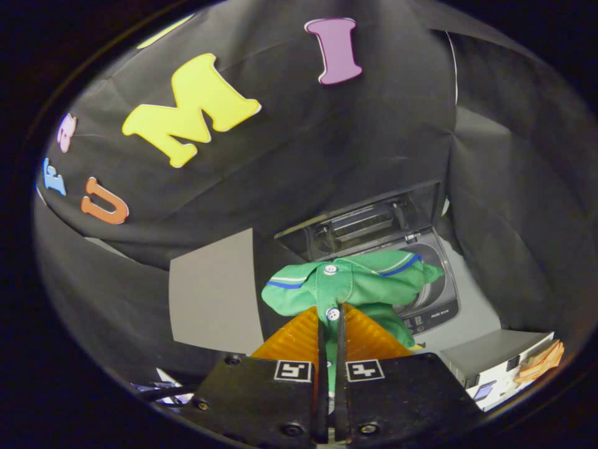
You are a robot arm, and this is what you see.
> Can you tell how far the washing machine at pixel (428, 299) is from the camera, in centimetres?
41.2 cm
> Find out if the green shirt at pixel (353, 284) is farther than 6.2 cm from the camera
yes
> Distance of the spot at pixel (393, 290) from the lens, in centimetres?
13.7 cm
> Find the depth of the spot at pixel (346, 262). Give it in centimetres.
15.9 cm
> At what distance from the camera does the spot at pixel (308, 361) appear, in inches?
2.9 in
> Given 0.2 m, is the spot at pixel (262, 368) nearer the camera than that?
yes
